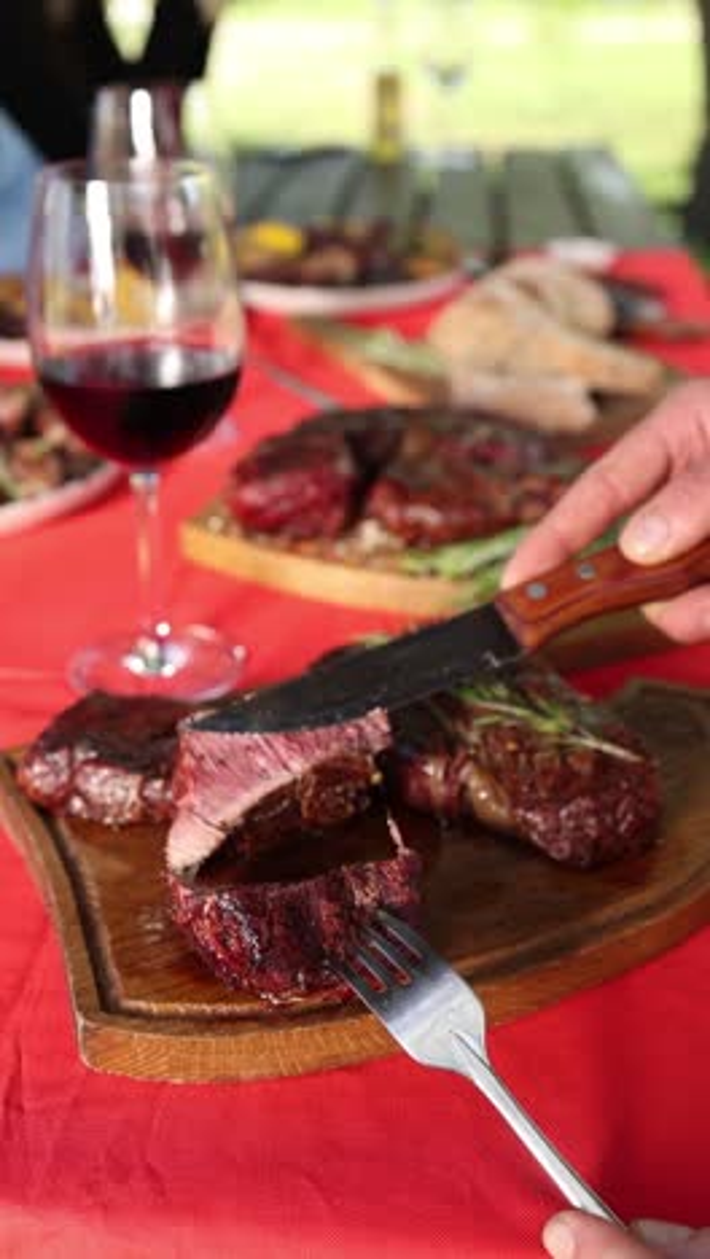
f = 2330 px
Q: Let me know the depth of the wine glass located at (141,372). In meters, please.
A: 1.032m.
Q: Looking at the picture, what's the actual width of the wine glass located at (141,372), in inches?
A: 3.5in.
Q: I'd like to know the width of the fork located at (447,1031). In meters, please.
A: 0.028m.
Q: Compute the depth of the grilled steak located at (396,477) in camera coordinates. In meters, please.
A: 1.196m.
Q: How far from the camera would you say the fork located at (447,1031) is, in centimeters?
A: 77.3cm.
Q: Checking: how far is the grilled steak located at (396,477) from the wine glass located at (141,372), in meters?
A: 0.205m.
